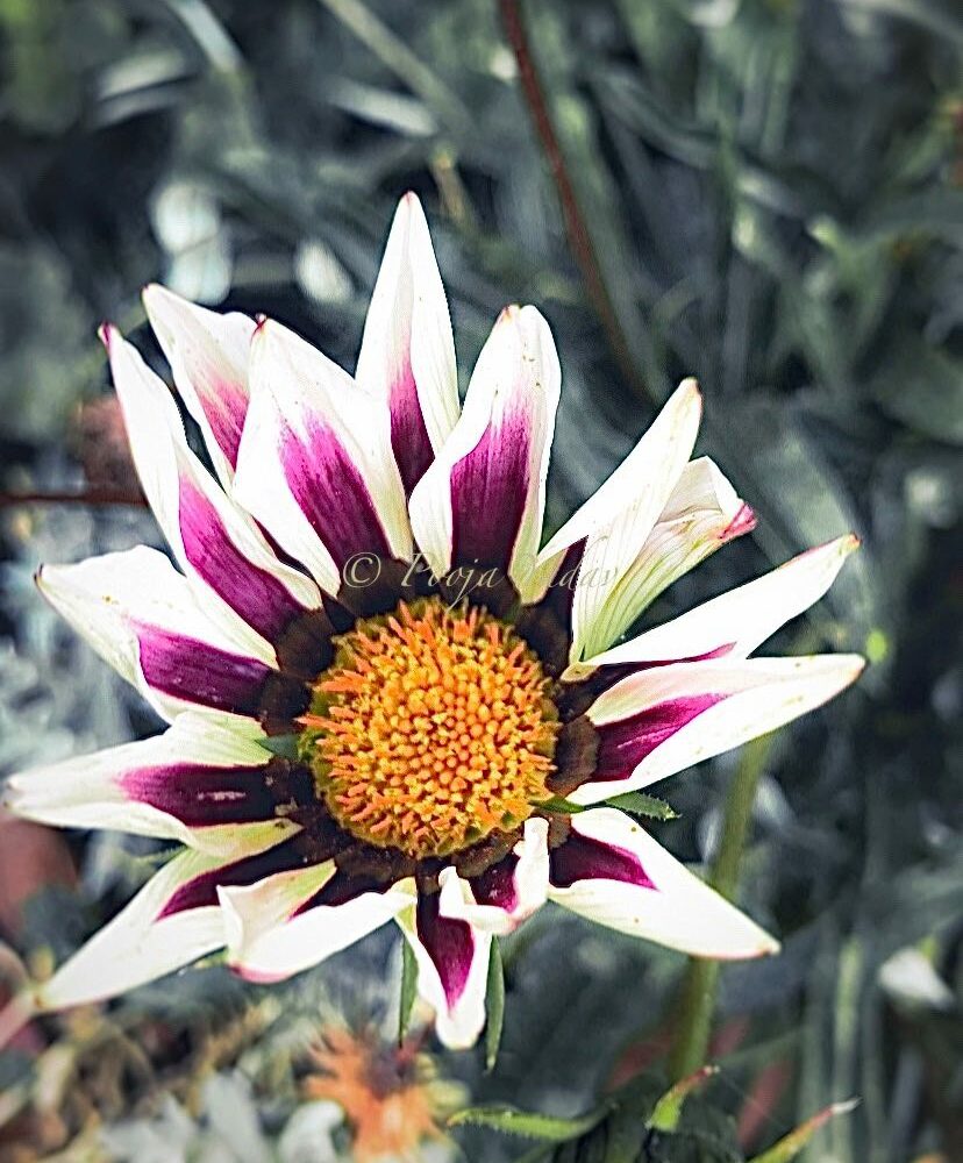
The camera sees the green stem seen at (727, 886) at a depth of 21.7 cm.
The flower disc florets lies at roughly 19.2 cm from the camera.
From where the picture was taken, the green leaf seen at (527, 1122) is about 21.7 cm away.
